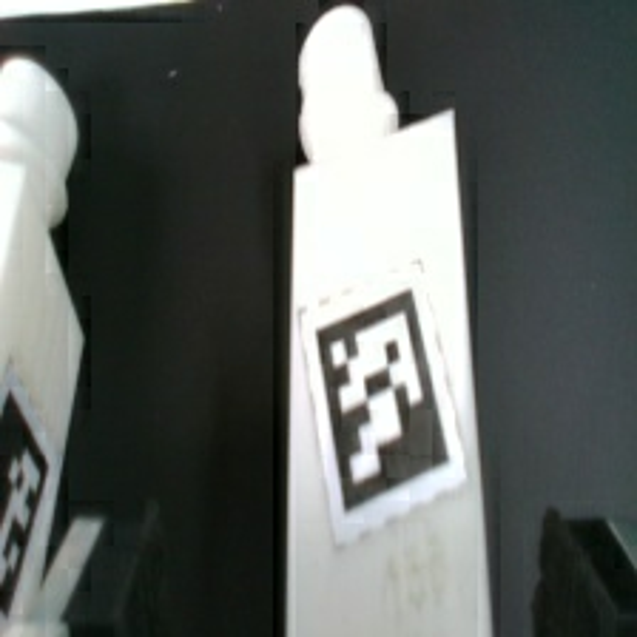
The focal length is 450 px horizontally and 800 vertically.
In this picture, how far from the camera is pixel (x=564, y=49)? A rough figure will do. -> 15 centimeters
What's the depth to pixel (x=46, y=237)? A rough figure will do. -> 10 centimeters
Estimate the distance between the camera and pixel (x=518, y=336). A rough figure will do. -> 12 centimeters
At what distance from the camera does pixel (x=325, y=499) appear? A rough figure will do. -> 8 centimeters
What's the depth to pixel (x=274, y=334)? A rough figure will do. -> 12 centimeters
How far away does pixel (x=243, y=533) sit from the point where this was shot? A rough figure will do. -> 11 centimeters
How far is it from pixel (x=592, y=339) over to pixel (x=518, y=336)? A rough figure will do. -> 2 centimeters
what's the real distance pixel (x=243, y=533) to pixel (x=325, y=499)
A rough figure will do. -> 4 centimeters
